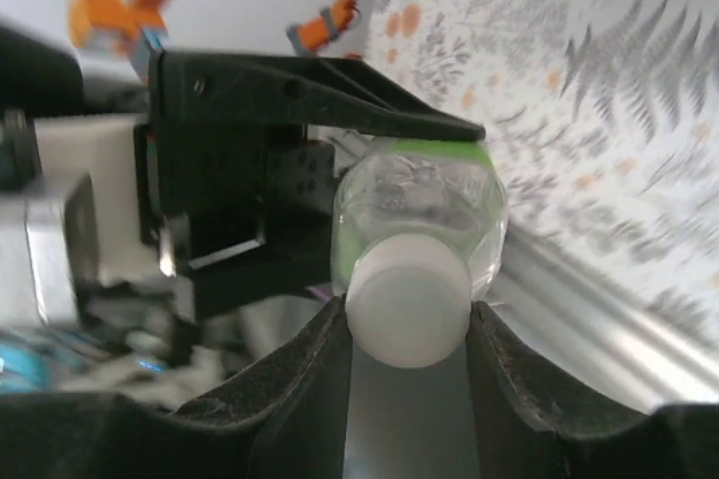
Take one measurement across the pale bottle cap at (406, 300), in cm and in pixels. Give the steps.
Actual span ≈ 3.1 cm
Edge pixels: (346, 300), (470, 300)
Span in the image = 470 − 346 = 124 px
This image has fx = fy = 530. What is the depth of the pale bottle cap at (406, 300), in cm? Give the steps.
Distance = focal length × actual span ÷ span in the image = 530 × 3.1 ÷ 124 = 13.2 cm
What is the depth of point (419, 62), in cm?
62.8
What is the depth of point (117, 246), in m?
0.232
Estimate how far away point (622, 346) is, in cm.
41.2
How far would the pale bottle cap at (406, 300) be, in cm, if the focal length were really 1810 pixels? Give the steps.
Distance = focal length × actual span ÷ span in the image = 1810 × 3.1 ÷ 124 = 45.2 cm
